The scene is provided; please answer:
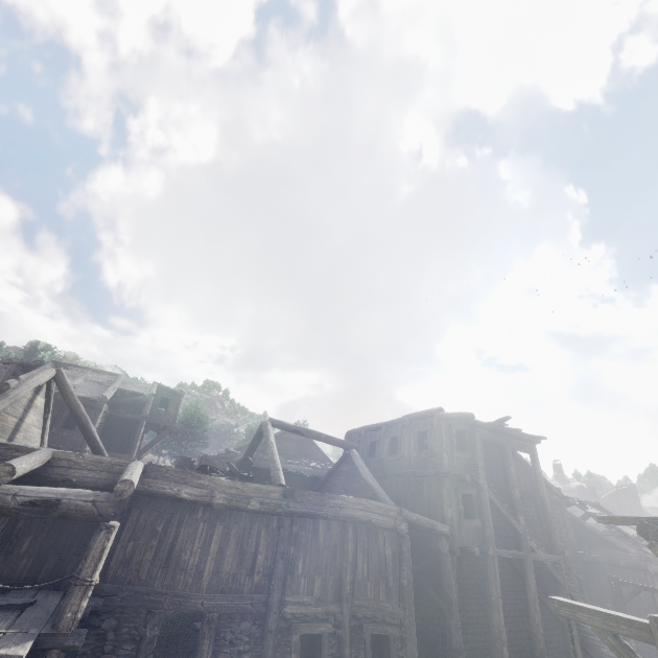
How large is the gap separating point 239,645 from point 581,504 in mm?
24737

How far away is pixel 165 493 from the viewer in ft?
31.7

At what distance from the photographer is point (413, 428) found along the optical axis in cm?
1762

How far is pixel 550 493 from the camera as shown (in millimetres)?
20884

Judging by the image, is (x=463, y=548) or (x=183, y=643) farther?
(x=463, y=548)

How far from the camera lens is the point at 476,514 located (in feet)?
48.8

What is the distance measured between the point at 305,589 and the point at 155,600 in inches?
167

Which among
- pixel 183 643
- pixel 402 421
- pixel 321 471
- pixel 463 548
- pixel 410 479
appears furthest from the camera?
pixel 321 471

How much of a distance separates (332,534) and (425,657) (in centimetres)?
876

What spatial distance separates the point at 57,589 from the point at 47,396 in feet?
28.8

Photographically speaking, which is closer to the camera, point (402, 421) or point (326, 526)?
point (326, 526)

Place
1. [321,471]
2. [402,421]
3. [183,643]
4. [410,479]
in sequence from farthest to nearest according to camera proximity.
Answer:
1. [321,471]
2. [402,421]
3. [410,479]
4. [183,643]

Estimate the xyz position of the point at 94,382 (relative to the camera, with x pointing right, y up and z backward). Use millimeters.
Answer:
(-16543, -3938, -23653)

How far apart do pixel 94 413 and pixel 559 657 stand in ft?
93.8

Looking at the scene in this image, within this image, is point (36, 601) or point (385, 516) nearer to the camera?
point (36, 601)

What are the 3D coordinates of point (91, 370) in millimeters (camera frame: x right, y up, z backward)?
(-18074, -3291, -25506)

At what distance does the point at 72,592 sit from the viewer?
6587mm

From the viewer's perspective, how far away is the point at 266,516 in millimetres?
10723

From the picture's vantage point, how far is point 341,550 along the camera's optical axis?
11.2m

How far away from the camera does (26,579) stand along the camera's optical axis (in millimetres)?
7877

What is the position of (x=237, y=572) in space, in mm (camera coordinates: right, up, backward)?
(-2658, -7171, -9719)

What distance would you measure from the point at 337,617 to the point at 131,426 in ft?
71.3

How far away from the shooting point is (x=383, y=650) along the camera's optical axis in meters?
10.8
